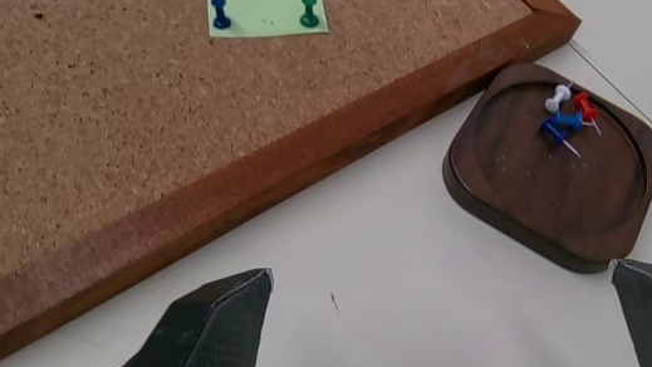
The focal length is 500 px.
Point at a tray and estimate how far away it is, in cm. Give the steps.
Location: (555, 167)
Edge pixels: (467, 116), (645, 218)
Apparent size = sqrt((645 - 467)^2 + (218 - 116)^2) = 205 px
True size: about 8.7 cm
Distance = focal length * true size / apparent size = 500 * 8.7 / 205 = 21.2 cm
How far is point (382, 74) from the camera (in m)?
0.22
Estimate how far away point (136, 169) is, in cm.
17.8
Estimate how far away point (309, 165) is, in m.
0.19
